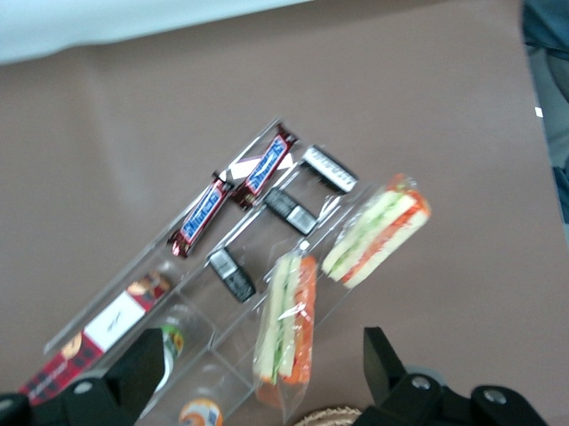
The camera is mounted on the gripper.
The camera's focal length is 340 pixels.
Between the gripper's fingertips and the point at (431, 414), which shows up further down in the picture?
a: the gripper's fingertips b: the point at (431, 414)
b
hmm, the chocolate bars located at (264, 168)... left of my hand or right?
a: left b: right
a
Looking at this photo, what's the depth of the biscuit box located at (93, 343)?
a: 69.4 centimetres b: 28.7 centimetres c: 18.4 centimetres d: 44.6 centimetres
d
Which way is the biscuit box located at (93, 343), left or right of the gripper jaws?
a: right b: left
b
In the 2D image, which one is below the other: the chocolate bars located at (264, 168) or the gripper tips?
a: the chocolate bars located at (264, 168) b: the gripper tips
b
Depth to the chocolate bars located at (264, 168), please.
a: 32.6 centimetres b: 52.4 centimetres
b
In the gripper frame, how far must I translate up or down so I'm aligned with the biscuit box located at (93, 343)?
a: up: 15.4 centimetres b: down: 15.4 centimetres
b
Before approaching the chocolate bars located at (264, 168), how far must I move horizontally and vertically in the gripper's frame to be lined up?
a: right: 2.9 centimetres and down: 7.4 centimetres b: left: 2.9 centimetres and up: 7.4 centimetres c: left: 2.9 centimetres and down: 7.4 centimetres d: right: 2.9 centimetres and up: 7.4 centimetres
b
